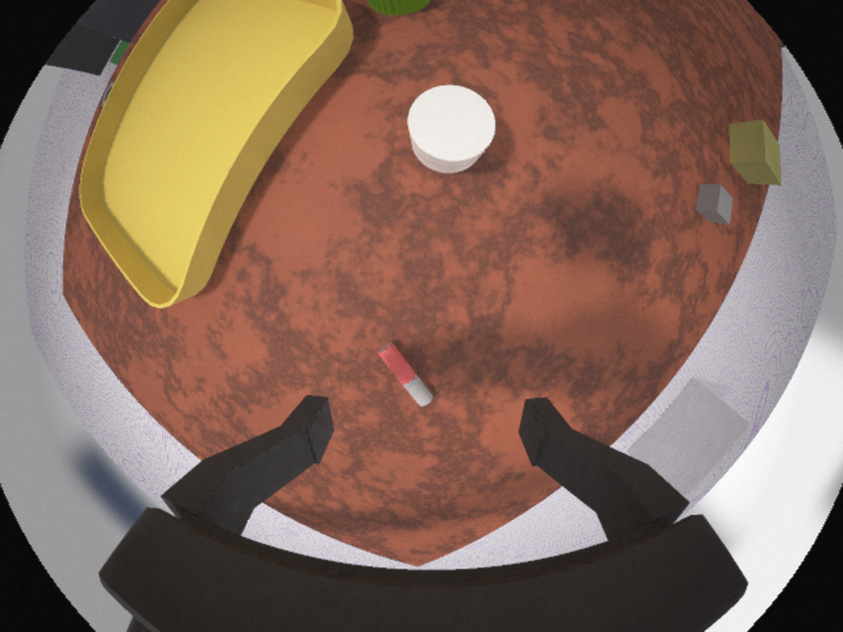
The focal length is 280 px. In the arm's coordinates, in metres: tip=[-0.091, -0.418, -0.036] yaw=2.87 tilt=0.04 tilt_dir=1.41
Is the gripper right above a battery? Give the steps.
Battery: at (405, 374)
Where the gripper would land: (426, 357)
Gap right in the image ≈ -0.013 m
Gap up in the image ≈ -0.006 m
Image right, in the arm's axes = (cos(yaw), sin(yaw)) = (cos(2.87), sin(2.87)) = (-0.963, 0.268)
Image up, in the arm's axes = (-sin(yaw), cos(yaw)) = (-0.268, -0.963)
Move = gap right × image right + gap up × image up = -0.013 × (-0.963, 0.268) + (-0.006) × (-0.268, -0.963) = (0.014, 0.002) m
Goal = tip + move = (-0.091, -0.418) + (0.014, 0.002) = (-0.077, -0.416) m
Length of the move = √(0.014² + 0.002²) = 0.014 m
Lined up (within 0.02 m)? 0.014 < 0.02, so yes
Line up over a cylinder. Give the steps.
Cylinder: at (451, 128)
Where the gripper would land: (426, 357)
Gap right in the image ≈ 0.010 m
Gap up in the image ≈ 0.120 m
Image right, in the arm's axes = (cos(yaw), sin(yaw)) = (cos(2.87), sin(2.87)) = (-0.963, 0.268)
Image up, in the arm's axes = (-sin(yaw), cos(yaw)) = (-0.268, -0.963)
Move = gap right × image right + gap up × image up = 0.010 × (-0.963, 0.268) + 0.120 × (-0.268, -0.963) = (-0.042, -0.113) m
Goal = tip + move = (-0.091, -0.418) + (-0.042, -0.113) = (-0.133, -0.531) m
Length of the move = √((-0.042)² + (-0.113)²) = 0.121 m
Lined up to begin with (within 0.02 m)? 0.121 ≥ 0.02, so no
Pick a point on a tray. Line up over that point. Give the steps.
Tray: at (200, 129)
Where the gripper would land: (426, 357)
Gap right in the image ≈ -0.151 m
Gap up in the image ≈ 0.157 m
Image right, in the arm's axes = (cos(yaw), sin(yaw)) = (cos(2.87), sin(2.87)) = (-0.963, 0.268)
Image up, in the arm's axes = (-sin(yaw), cos(yaw)) = (-0.268, -0.963)
Move = gap right × image right + gap up × image up = -0.151 × (-0.963, 0.268) + 0.157 × (-0.268, -0.963) = (0.103, -0.192) m
Goal = tip + move = (-0.091, -0.418) + (0.103, -0.192) = (0.012, -0.610) m
Length of the move = √(0.103² + (-0.192)²) = 0.218 m
Lined up to begin with (within 0.02 m)? 0.218 ≥ 0.02, so no
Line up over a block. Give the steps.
Block: at (713, 203)
Where the gripper would land: (426, 357)
Gap right in the image ≈ 0.204 m
Gap up in the image ≈ 0.118 m
Image right, in the arm's axes = (cos(yaw), sin(yaw)) = (cos(2.87), sin(2.87)) = (-0.963, 0.268)
Image up, in the arm's axes = (-sin(yaw), cos(yaw)) = (-0.268, -0.963)
Move = gap right × image right + gap up × image up = 0.204 × (-0.963, 0.268) + 0.118 × (-0.268, -0.963) = (-0.228, -0.059) m
Goal = tip + move = (-0.091, -0.418) + (-0.228, -0.059) = (-0.319, -0.477) m
Length of the move = √((-0.228)² + (-0.059)²) = 0.236 m
Lined up to begin with (within 0.02 m)? 0.236 ≥ 0.02, so no
